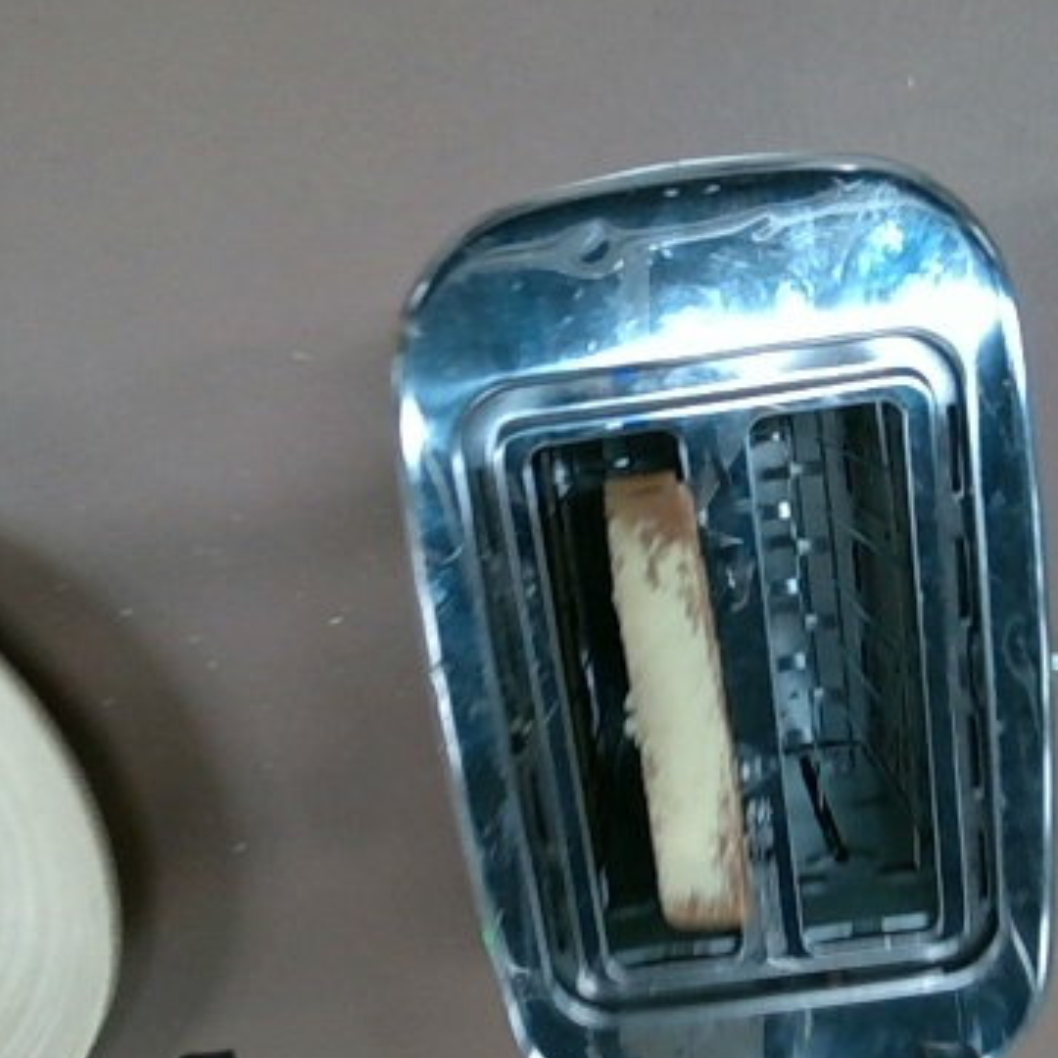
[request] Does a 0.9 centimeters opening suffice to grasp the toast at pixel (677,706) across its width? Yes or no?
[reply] no
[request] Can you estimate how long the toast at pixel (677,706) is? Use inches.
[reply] That's around 4.2 inches.
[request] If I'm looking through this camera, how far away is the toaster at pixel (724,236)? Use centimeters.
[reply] About 25.5 centimeters.
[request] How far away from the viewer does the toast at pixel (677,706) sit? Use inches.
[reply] The toast at pixel (677,706) sits about 9.8 inches away.
